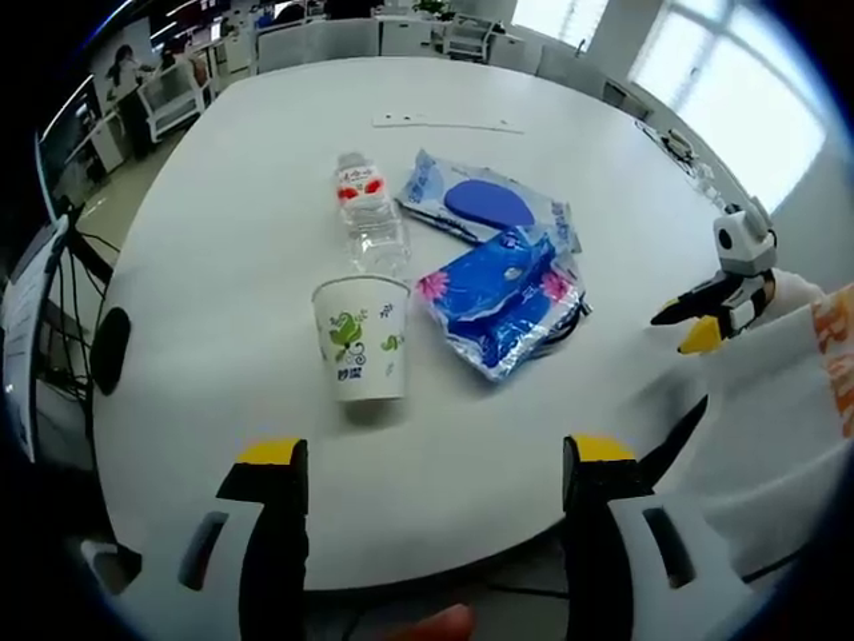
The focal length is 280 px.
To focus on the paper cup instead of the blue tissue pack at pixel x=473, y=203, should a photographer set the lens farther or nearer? nearer
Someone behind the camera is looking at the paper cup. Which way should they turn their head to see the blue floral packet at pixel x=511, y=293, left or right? right
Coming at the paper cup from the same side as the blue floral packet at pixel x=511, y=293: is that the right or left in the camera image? right
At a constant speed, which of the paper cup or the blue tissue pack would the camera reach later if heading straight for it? the blue tissue pack
